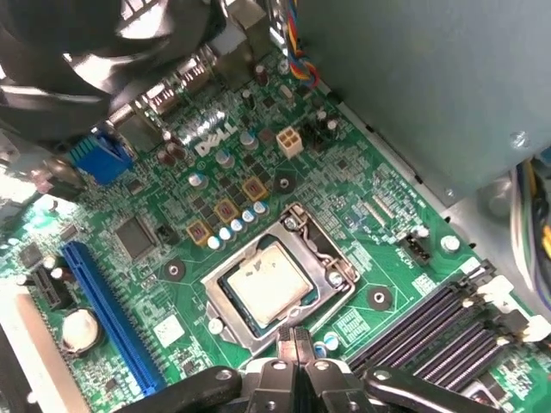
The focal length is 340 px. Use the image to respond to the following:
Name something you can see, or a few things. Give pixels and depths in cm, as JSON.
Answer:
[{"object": "black fan", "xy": [87, 42], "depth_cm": 11.4}, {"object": "green motherboard", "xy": [362, 216], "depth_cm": 17.4}, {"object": "cpu", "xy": [265, 287], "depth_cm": 16.7}]

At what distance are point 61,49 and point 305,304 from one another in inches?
5.53

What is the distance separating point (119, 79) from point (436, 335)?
0.182 metres

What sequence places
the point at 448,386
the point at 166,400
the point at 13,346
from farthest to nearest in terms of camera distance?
1. the point at 13,346
2. the point at 448,386
3. the point at 166,400

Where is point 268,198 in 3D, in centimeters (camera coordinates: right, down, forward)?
(-0.4, -0.7, 18.2)

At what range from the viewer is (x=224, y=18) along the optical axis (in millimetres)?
142

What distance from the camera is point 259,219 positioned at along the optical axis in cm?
18.0

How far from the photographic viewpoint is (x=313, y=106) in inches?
7.45

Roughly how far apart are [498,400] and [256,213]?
13.9cm

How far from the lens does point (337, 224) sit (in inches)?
6.89

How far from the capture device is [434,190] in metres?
0.176

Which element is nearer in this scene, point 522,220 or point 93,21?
point 93,21

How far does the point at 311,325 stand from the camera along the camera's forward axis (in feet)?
0.544

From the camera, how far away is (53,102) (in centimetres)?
13.4

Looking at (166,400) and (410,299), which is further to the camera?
(410,299)

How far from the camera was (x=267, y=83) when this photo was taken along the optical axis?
19.7 cm

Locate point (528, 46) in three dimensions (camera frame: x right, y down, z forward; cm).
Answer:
(6.2, -4.1, 8.3)

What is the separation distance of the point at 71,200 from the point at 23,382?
3.80 inches
